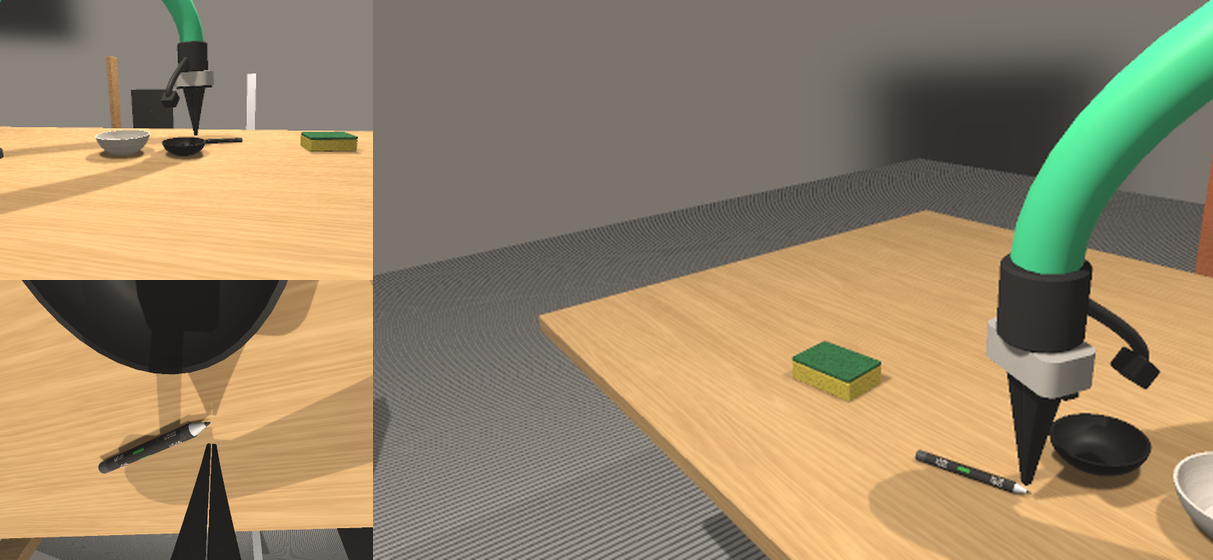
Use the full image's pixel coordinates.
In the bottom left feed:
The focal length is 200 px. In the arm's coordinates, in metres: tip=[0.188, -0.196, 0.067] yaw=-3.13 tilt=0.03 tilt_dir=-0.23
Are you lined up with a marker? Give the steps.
Marker: at (153, 446)
Going straight down, the gripper lands at: (213, 425)
Error right in the image ≈ -0.047 m
Error up in the image ≈ -0.018 m
Image right, in the arm's axes = (cos(yaw), sin(yaw)) = (cos(-3.13), sin(-3.13)) = (-1.000, -0.012)
Image up, in the arm's axes = (-sin(yaw), cos(yaw)) = (0.012, -1.000)
Move = error right · image right + error up · image up = -0.047 · (-1.000, -0.012) + (-0.018) · (0.012, -1.000) = (0.047, 0.019) m
Goal = tip + move = (0.188, -0.196) + (0.047, 0.019) = (0.235, -0.177) m
Distance to move = √(0.047² + 0.019²) = 0.051 m
Lined up (within 0.02 m)? 0.051 ≥ 0.02, so no
